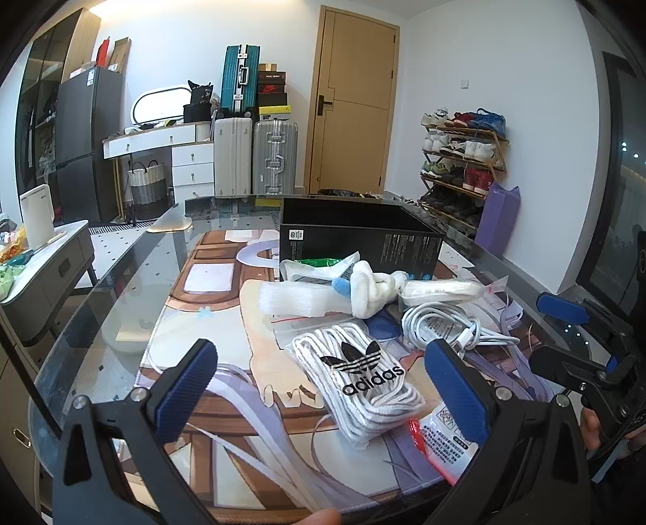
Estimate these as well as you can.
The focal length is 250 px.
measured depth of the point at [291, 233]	22.3 cm
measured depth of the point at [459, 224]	152.5 cm
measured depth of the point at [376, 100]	214.5 cm
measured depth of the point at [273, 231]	40.9 cm
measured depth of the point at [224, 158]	164.8 cm
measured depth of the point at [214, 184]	173.2 cm
